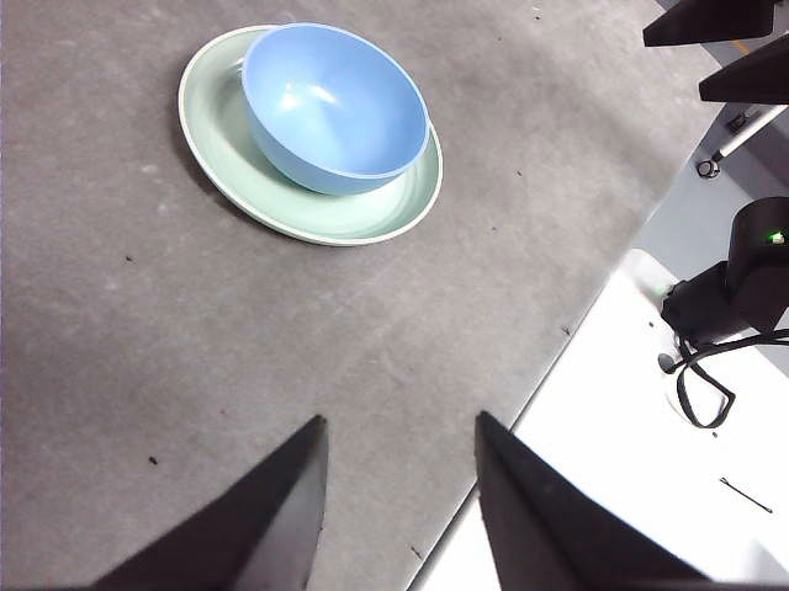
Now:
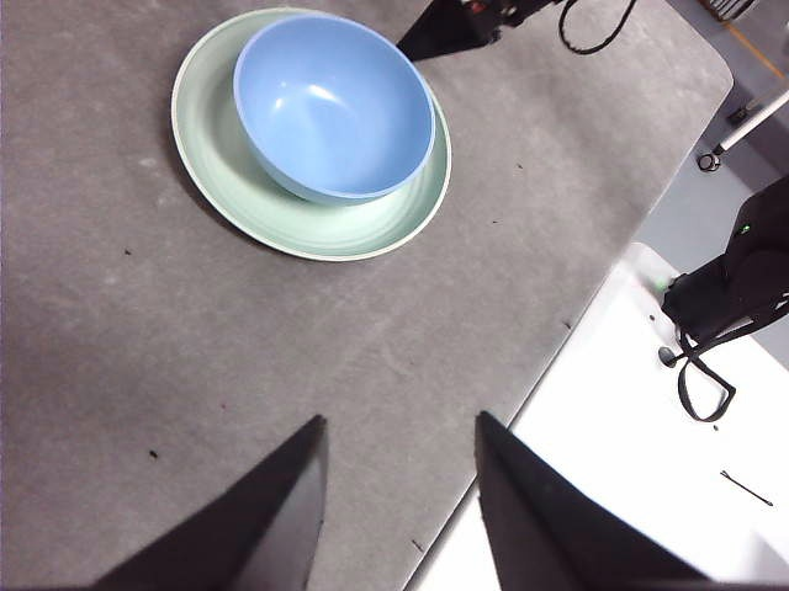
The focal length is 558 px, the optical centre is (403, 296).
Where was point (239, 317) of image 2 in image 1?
[239, 323]
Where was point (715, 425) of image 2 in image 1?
[714, 432]
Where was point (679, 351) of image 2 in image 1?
[679, 358]
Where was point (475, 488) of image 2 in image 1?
[475, 491]
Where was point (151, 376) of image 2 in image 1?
[150, 382]
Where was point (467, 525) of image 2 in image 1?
[466, 531]
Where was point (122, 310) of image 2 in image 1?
[123, 317]
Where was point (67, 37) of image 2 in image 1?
[69, 45]
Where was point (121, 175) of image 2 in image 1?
[122, 182]
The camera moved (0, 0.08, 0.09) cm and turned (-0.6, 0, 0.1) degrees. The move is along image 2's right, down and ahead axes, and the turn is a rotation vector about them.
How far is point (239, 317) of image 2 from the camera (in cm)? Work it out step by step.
Same point in image 1: (239, 323)
Lens distortion: small
Corrected for the turn = (239, 323) rotated by (0.6, 0, -0.1) degrees = (239, 317)
Parallax in x = 239 − 239 = 0 px, too small to triangulate
Depth by eye ≈ 35.2 cm
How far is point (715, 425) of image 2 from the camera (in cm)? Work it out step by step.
Same point in image 1: (714, 432)
Lens distortion: small
Corrected for the turn = (714, 432) rotated by (0.6, 0, -0.1) degrees = (713, 425)
Parallax in x = 713 − 715 = -2 px, too small to triangulate
Depth by eye ≈ 48.4 cm
